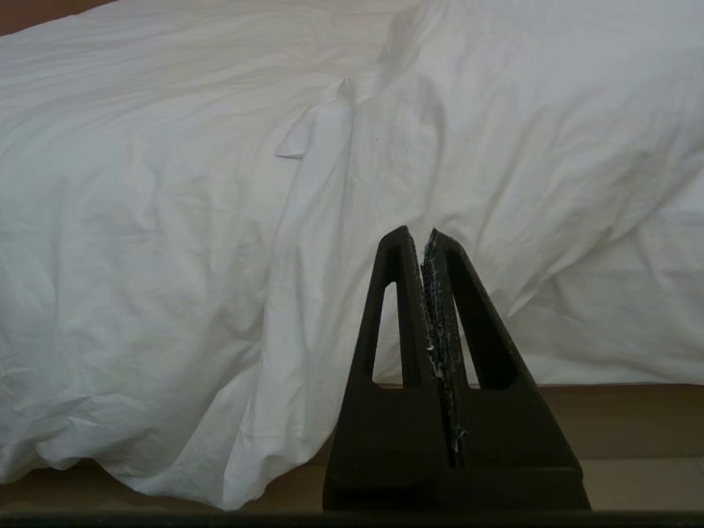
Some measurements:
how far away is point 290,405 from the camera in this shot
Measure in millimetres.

440 millimetres

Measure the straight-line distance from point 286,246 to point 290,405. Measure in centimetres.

14.7 centimetres

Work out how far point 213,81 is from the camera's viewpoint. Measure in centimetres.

65.7 centimetres

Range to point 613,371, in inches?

21.2 inches

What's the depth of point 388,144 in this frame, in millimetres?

424 millimetres

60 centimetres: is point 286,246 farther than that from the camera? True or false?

False

